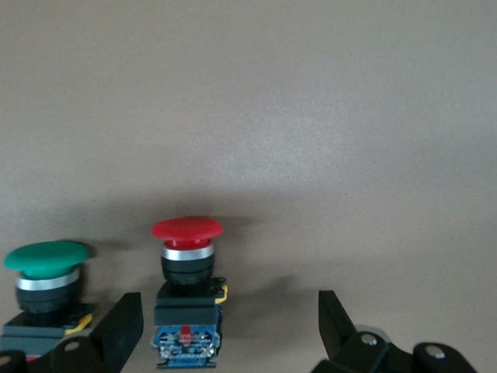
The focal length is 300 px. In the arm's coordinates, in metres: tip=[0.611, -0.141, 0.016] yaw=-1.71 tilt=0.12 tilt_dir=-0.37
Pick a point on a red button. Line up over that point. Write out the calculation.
Red button: at (186, 259)
Spot straight below the gripper: (231, 281)
Offset right in the picture ≈ -0.024 m
Offset up in the picture ≈ 0.020 m
Picture right, in the arm's axes = (cos(yaw), sin(yaw)) = (cos(-1.71), sin(-1.71)) = (-0.139, -0.990)
Picture up, in the arm's axes = (-sin(yaw), cos(yaw)) = (0.990, -0.139)
Move = offset right * picture right + offset up * picture up = -0.024 * (-0.139, -0.990) + 0.020 * (0.990, -0.139) = (0.023, 0.021) m
Goal = tip + move = (0.611, -0.141) + (0.023, 0.021) = (0.634, -0.120) m
Distance to move = sqrt(0.023^2 + 0.021^2) = 0.031 m
Lined up before moving (within 0.02 m)? 0.031 >= 0.02, so no
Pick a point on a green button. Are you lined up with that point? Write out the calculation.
Green button: at (44, 272)
Spot straight below the gripper: (231, 281)
Offset right in the picture ≈ -0.101 m
Offset up in the picture ≈ 0.015 m
Picture right, in the arm's axes = (cos(yaw), sin(yaw)) = (cos(-1.71), sin(-1.71)) = (-0.139, -0.990)
Picture up, in the arm's axes = (-sin(yaw), cos(yaw)) = (0.990, -0.139)
Move = offset right * picture right + offset up * picture up = -0.101 * (-0.139, -0.990) + 0.015 * (0.990, -0.139) = (0.029, 0.098) m
Goal = tip + move = (0.611, -0.141) + (0.029, 0.098) = (0.640, -0.043) m
Distance to move = sqrt(0.029^2 + 0.098^2) = 0.102 m
Lined up (within 0.02 m)? 0.102 >= 0.02, so no
